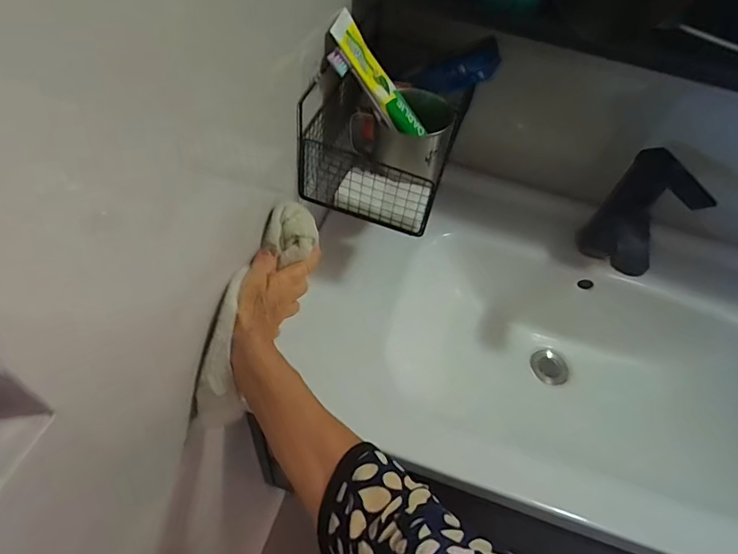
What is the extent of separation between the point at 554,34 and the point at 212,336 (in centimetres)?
78.7

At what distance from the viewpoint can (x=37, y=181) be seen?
61.0cm

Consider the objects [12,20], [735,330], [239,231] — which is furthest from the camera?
[735,330]

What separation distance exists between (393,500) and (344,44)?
42.6 centimetres

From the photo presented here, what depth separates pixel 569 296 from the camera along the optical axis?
73.7 centimetres

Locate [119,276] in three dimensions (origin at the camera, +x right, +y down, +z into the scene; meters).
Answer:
(-0.339, -0.001, 0.640)

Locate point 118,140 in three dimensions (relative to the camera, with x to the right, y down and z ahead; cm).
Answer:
(-34.0, -18.6, 63.9)

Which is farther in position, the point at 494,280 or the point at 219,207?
the point at 494,280

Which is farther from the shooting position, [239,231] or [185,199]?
[185,199]

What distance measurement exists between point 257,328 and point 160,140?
374 millimetres

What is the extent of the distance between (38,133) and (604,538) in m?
0.814

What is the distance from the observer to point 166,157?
25.64 inches

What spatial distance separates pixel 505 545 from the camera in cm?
71.5

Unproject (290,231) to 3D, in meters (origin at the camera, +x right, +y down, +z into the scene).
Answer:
(-0.080, -0.046, 0.477)

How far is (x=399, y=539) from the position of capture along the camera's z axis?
1.002ft

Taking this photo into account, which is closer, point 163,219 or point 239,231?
point 239,231

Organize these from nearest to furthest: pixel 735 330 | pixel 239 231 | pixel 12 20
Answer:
pixel 239 231, pixel 12 20, pixel 735 330

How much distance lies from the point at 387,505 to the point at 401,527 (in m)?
0.021

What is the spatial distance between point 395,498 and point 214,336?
0.205 metres

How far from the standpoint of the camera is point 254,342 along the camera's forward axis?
0.411m

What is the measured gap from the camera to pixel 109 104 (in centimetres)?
61.8

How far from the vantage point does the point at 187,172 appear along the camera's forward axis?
660mm

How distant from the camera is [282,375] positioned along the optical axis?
1.305 ft
